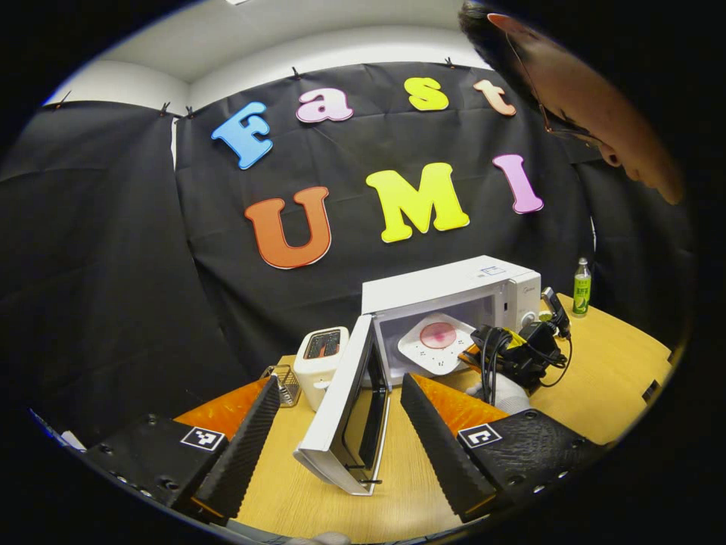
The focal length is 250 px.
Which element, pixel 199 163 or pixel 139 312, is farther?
pixel 199 163

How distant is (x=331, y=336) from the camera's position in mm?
562

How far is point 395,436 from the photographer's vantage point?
1.181ft

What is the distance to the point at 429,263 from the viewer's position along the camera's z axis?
85.1cm

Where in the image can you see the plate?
(420, 354)

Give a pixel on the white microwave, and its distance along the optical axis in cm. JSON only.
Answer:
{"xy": [450, 286], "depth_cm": 50.0}

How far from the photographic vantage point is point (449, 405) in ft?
0.321

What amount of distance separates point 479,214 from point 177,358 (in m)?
1.234

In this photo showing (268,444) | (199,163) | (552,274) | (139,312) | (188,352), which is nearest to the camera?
(268,444)

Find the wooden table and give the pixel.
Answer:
(609, 378)

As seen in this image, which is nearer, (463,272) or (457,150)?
(463,272)

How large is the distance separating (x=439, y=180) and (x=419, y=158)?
0.123 meters

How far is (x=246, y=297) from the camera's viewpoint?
0.799m

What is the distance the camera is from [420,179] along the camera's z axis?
823 mm

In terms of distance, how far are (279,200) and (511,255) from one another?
3.019ft

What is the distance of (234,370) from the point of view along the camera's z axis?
0.778m

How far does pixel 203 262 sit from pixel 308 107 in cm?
82.1

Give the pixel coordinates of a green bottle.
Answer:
[581, 285]

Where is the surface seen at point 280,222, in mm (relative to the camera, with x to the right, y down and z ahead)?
(-286, -202, 798)

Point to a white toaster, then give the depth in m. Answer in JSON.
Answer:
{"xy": [320, 354], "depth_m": 0.478}

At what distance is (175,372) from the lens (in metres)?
0.555

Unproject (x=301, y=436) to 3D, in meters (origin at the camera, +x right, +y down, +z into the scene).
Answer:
(-0.122, 0.393, 0.387)
